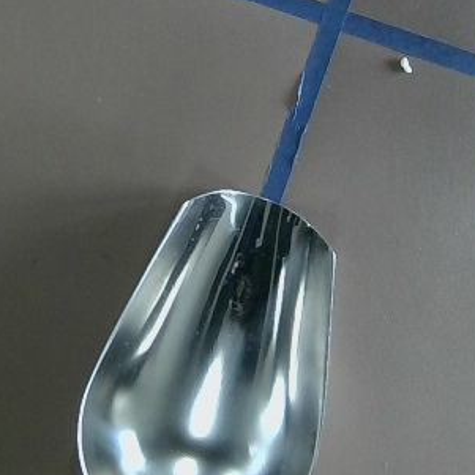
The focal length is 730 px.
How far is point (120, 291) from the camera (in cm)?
33.8
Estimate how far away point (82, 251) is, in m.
0.34
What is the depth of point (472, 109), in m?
0.34
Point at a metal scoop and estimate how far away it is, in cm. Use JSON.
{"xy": [202, 404], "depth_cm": 31.1}
